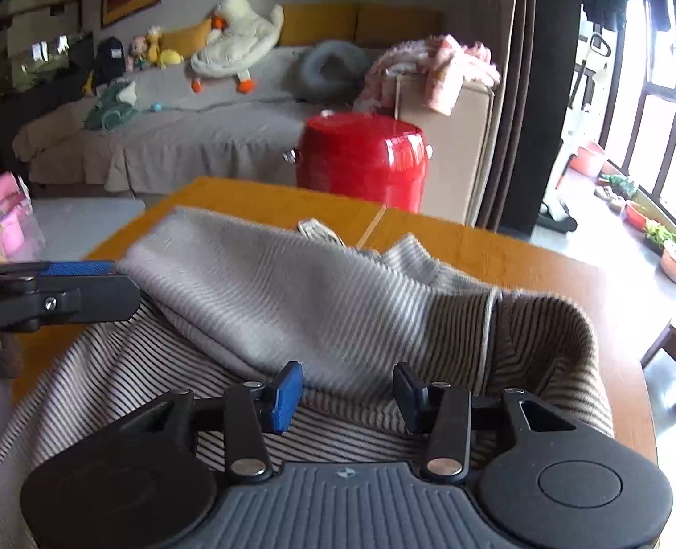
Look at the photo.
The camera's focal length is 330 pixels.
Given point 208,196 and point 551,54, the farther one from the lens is point 551,54.
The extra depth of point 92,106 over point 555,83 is 62.4 centimetres.
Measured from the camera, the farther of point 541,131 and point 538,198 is point 538,198.
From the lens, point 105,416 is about 14.5 centimetres away.
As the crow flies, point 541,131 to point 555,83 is 22.0 centimetres.
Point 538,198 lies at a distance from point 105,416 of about 156.0 centimetres.
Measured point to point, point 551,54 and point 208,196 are 129.7 centimetres apart.
